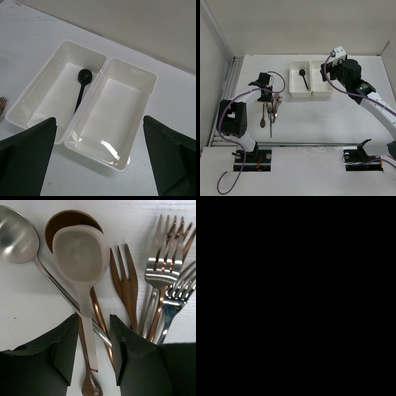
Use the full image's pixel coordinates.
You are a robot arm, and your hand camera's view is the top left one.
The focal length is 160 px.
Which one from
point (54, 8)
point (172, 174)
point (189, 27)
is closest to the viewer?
point (172, 174)

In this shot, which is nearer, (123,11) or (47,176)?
(47,176)

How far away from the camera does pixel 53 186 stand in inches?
15.05

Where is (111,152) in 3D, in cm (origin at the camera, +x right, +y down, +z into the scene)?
(3.5, 14.1, 41.7)

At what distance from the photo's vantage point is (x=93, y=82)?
0.404 meters

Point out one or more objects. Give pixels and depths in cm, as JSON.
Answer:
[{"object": "containers", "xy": [61, 45], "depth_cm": 45.9}, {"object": "black spoon", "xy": [83, 79], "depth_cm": 48.7}]

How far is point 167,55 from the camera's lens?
1.769 feet

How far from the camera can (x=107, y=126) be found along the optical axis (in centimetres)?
44.7

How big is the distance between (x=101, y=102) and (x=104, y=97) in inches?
0.78

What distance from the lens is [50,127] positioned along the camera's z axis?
13.3 cm

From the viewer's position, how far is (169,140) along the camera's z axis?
8.6 cm

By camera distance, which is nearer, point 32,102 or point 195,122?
point 32,102

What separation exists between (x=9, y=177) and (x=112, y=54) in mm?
532

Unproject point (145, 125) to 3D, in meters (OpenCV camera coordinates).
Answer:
(0.041, 0.024, 0.140)

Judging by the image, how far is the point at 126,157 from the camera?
0.347 metres

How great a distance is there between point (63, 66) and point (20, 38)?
0.208 meters

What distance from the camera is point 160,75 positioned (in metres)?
0.535

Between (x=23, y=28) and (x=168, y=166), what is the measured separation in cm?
66.6
